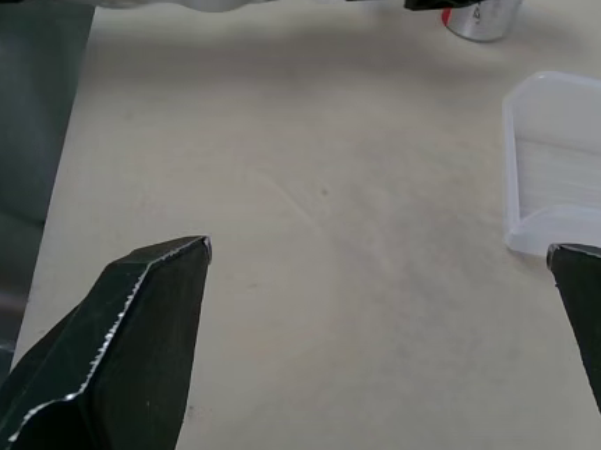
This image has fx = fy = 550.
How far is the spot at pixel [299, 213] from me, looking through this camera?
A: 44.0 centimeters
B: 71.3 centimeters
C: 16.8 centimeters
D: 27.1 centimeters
D
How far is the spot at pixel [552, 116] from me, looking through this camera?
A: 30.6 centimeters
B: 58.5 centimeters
A
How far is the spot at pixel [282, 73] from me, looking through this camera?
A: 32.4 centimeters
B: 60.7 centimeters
A
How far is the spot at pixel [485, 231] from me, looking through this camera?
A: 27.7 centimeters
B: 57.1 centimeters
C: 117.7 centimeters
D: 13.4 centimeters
A
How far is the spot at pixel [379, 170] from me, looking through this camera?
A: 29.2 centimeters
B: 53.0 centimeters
A
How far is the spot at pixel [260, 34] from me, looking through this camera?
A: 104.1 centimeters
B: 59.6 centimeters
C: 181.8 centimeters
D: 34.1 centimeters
D
